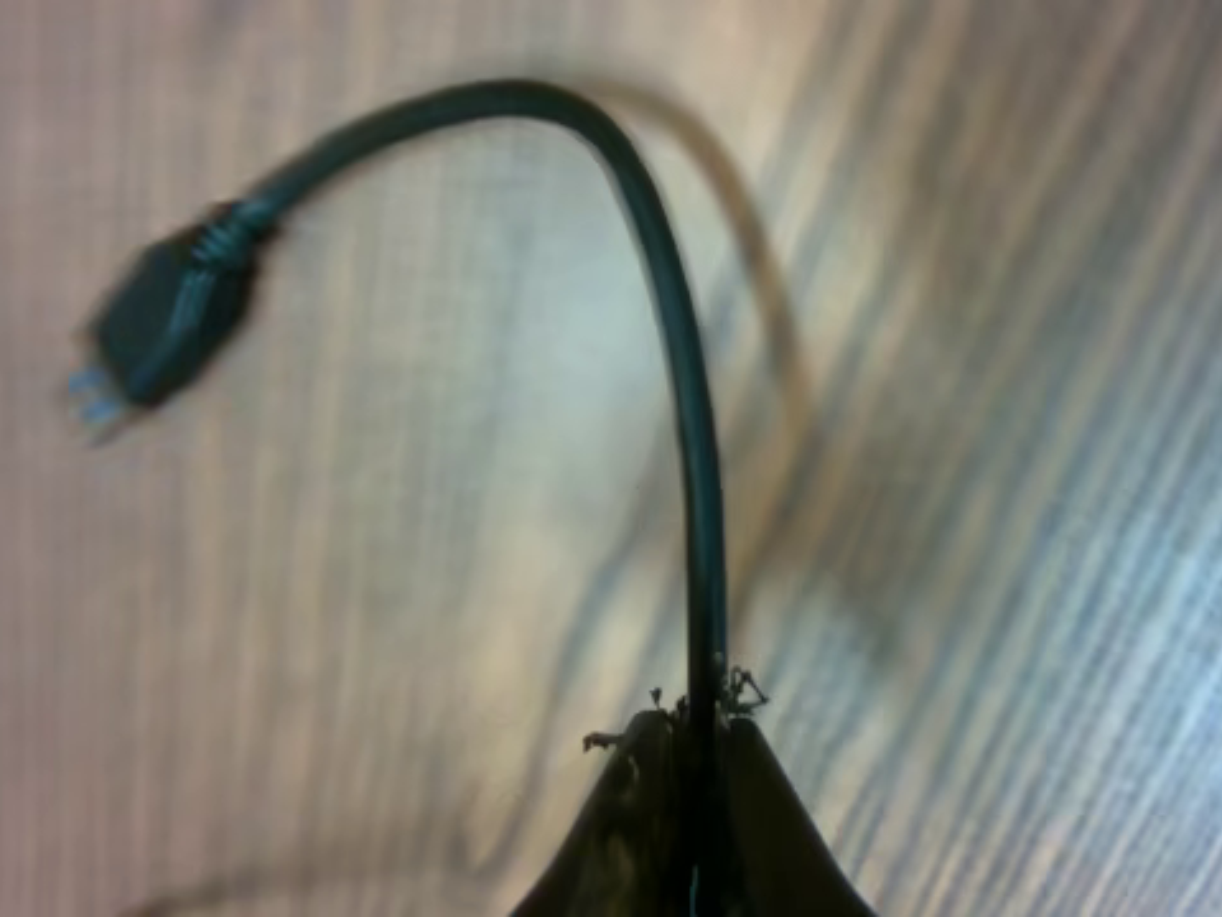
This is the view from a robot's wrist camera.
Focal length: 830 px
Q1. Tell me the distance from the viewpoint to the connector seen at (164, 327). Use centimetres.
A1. I'd estimate 13.1 cm.

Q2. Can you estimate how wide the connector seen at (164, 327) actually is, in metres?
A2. Around 0.018 m across.

